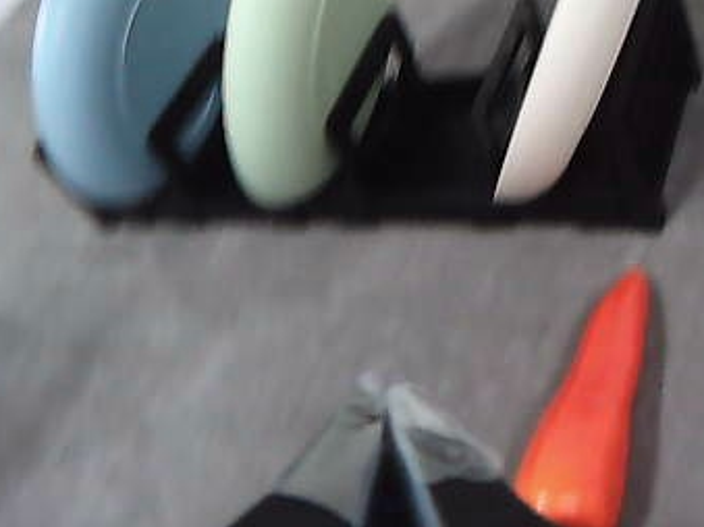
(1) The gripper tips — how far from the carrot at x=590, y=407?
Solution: I estimate 263 millimeters.
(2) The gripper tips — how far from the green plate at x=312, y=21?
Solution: I estimate 354 millimeters.
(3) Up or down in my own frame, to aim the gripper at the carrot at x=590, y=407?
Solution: It's down.
